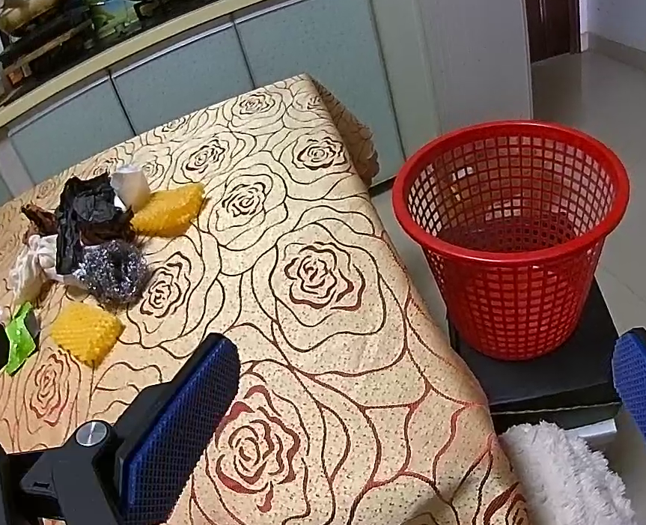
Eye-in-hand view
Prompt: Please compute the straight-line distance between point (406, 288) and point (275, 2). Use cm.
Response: Approx. 105.3 centimetres.

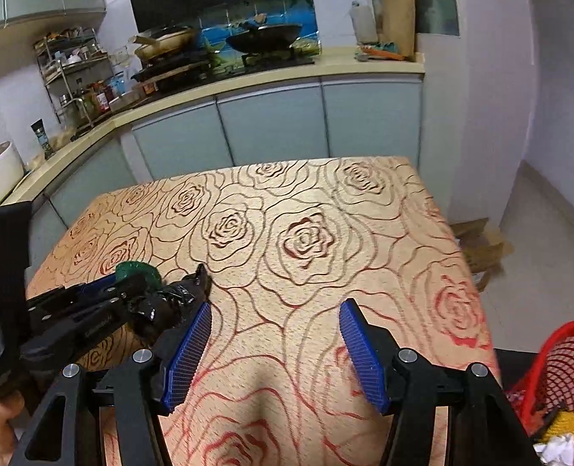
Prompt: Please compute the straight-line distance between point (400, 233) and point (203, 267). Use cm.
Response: Approx. 20.6 centimetres.

